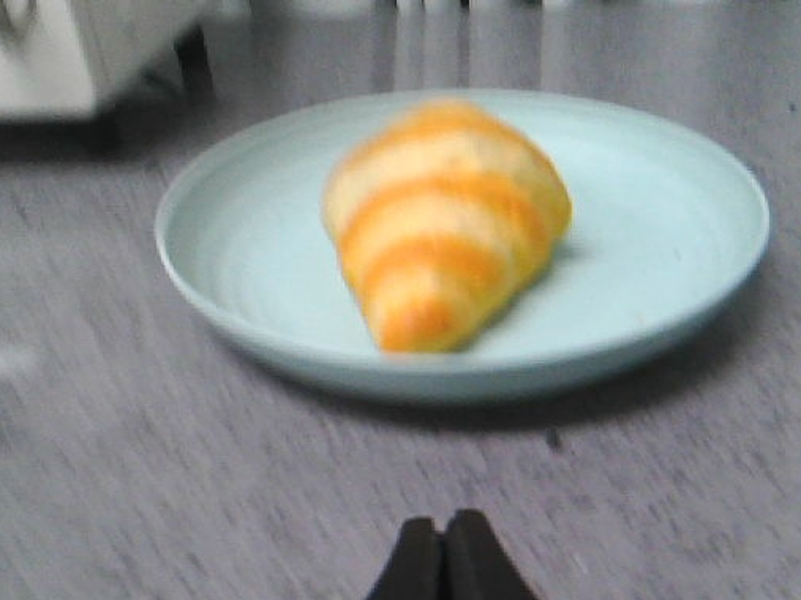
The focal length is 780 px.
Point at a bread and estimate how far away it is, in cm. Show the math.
Location: (449, 209)
Edges: (355, 297), (526, 137)
Size in the image = sqrt((526 - 355)^2 + (297 - 137)^2) = 234 px
Physical size: about 7.8 cm
Distance = focal length * physical size / size in the image = 780 * 7.8 / 234 = 26.0 cm
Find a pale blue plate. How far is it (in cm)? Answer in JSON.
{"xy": [667, 237], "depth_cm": 28.9}
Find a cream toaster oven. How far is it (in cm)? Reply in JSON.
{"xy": [18, 59], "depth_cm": 32.6}
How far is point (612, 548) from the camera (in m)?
0.178
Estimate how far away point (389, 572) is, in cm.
9.4
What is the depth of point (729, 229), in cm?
27.1
